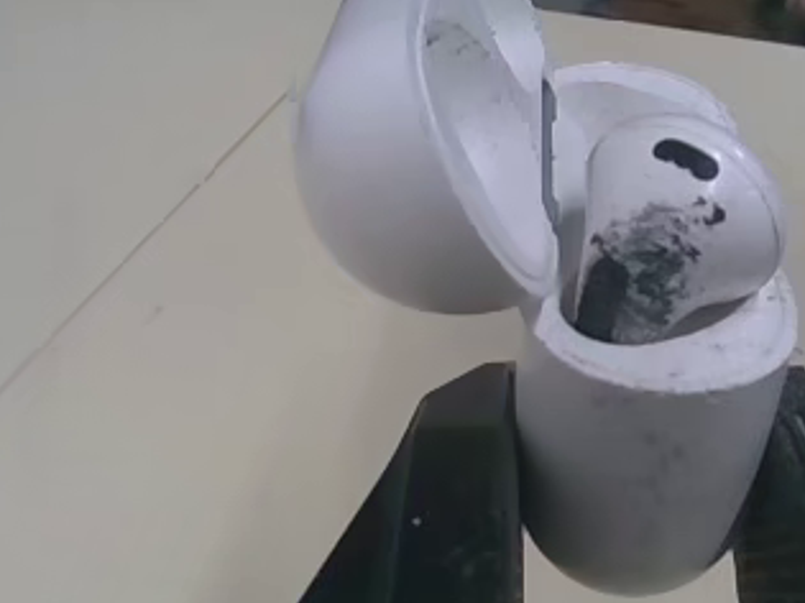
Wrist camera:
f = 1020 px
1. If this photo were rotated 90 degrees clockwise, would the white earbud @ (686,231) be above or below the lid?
Below
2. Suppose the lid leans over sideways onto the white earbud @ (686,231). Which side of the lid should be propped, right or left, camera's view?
Right
